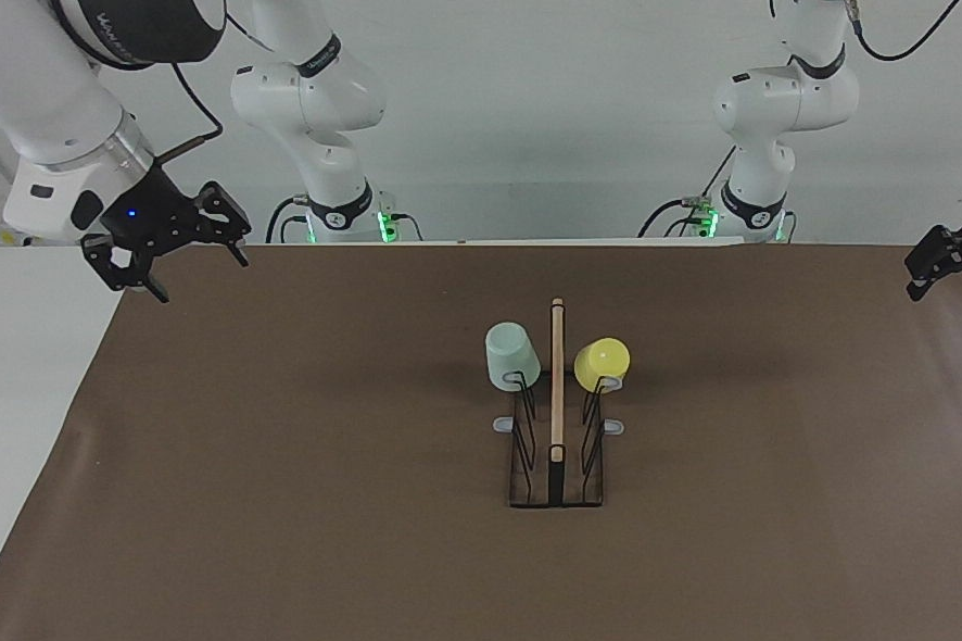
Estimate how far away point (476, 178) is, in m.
1.870
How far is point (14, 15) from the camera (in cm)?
46.5
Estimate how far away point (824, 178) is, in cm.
193.2
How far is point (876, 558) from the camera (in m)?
0.904
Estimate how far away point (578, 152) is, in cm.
183.1
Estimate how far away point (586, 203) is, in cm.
196.1
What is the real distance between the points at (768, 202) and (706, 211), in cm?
16.9
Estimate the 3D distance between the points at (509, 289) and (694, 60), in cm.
86.0
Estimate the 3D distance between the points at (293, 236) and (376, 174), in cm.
49.3
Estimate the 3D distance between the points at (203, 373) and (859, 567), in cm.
102.1
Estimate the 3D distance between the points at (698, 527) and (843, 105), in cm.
75.5
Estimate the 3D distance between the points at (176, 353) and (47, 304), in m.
0.269
